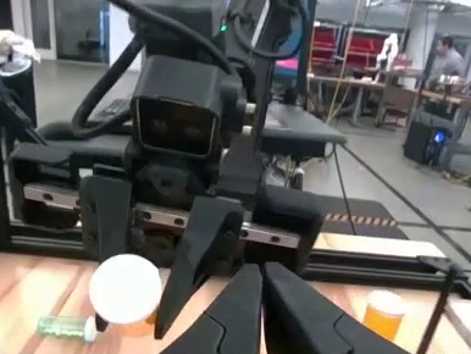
- left/right distance from the fingertips to the white cap at [126, 286]
Report lengths in millimeters.
- 47 mm to the left, roughly.
- Would the white cap at [126, 286] remain out ahead of the end effector after it moves 60 mm forward?
- no
- In the wrist-mounted camera's picture, how far above or below the tool's aim does the white cap at [126, 286] appear? Report lengths in millimeters.
- 20 mm down in the tool frame.
